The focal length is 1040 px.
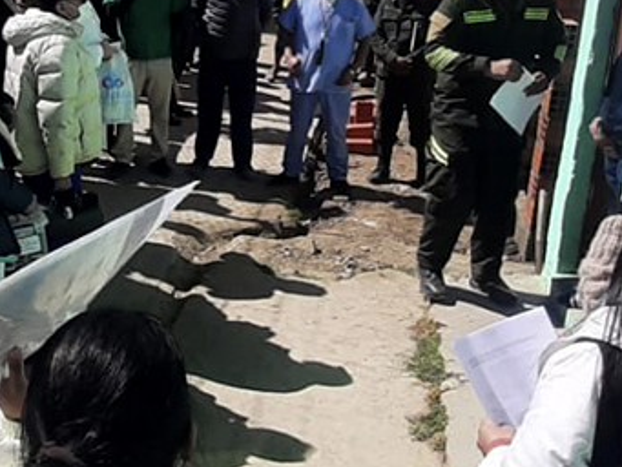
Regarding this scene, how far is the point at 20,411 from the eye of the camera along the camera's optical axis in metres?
1.45

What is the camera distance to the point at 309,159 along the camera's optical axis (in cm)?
744

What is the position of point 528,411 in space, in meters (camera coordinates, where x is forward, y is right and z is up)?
(1.59, 0.31, -0.26)

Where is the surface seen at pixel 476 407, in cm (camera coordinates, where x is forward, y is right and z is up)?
(434, 65, -71)

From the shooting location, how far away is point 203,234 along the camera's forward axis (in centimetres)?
645

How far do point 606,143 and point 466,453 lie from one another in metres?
1.37

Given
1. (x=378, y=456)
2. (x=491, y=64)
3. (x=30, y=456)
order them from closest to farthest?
(x=30, y=456)
(x=378, y=456)
(x=491, y=64)

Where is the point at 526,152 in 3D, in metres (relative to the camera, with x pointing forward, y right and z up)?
(5.79, 1.12, 0.44)

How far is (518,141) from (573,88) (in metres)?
0.38

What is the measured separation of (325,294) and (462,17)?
1.61 meters

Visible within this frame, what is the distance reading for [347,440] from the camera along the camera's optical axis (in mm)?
4174

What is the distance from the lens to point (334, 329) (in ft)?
17.3

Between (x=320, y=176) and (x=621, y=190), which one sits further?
(x=320, y=176)

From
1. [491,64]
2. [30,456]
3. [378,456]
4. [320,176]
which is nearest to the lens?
[30,456]

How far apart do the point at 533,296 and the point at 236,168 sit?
9.38ft

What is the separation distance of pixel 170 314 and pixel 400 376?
1.21m

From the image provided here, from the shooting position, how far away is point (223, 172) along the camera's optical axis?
26.1ft

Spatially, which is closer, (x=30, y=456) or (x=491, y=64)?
(x=30, y=456)

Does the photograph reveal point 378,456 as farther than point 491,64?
No

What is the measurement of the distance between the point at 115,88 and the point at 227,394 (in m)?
2.20

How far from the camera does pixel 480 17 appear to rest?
532cm

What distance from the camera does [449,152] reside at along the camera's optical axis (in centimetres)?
528

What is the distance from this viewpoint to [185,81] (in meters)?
11.4
